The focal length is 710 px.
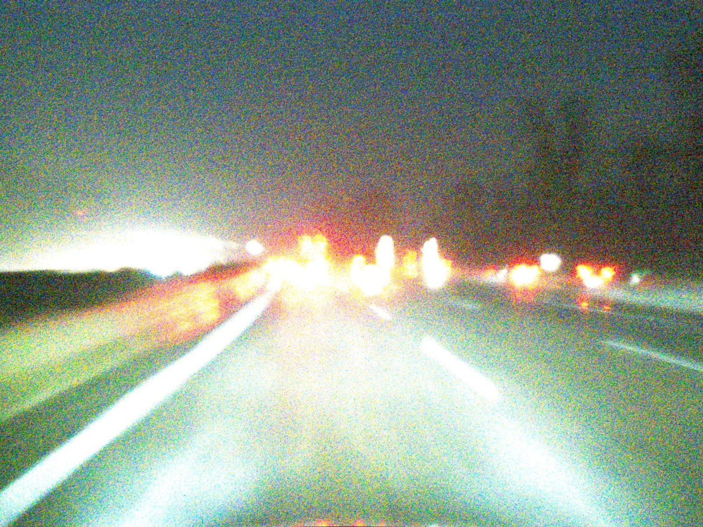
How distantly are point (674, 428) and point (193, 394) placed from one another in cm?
500

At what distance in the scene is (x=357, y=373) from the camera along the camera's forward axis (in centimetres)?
966

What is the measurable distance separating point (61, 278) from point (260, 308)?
1105 centimetres

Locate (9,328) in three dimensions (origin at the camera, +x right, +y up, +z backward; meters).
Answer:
(-3.57, -0.65, -7.37)

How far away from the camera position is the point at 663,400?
26.1ft

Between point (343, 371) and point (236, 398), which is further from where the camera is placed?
point (343, 371)

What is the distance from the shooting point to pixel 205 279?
22.5m

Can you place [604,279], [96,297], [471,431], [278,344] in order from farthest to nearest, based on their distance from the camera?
1. [604,279]
2. [278,344]
3. [96,297]
4. [471,431]

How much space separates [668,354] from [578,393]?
4.61 m

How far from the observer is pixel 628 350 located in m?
12.9

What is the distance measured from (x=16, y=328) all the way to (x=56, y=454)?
2487 millimetres

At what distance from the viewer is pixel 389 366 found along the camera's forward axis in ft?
33.1

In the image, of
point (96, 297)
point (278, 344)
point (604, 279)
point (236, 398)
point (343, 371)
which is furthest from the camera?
point (604, 279)

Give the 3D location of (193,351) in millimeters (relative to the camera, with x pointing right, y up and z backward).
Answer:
(-2653, -1403, -11907)

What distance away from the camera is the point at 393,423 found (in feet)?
22.1

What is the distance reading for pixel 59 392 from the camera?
8.02 metres

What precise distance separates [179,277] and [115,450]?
1550 centimetres

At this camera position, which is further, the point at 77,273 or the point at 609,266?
the point at 609,266

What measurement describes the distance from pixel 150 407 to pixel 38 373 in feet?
4.35

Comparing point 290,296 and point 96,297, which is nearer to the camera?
point 96,297

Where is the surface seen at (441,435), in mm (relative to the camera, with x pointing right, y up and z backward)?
(789, -1433, -6226)

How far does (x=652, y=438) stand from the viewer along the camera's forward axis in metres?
6.25

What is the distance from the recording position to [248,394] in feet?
26.1
